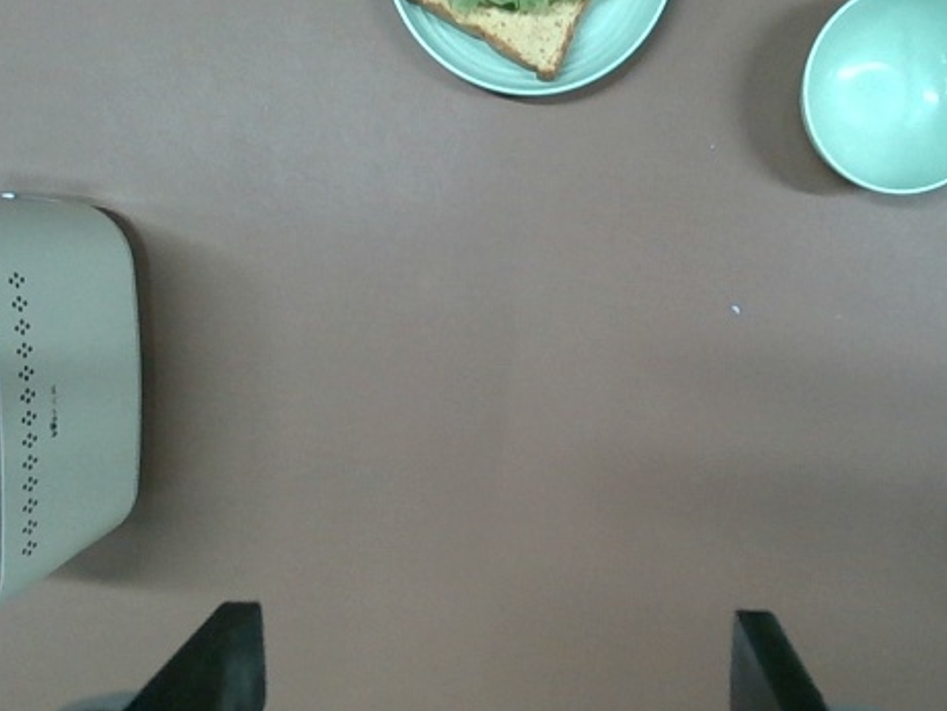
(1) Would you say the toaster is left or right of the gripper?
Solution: left
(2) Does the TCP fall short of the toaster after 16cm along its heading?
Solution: yep
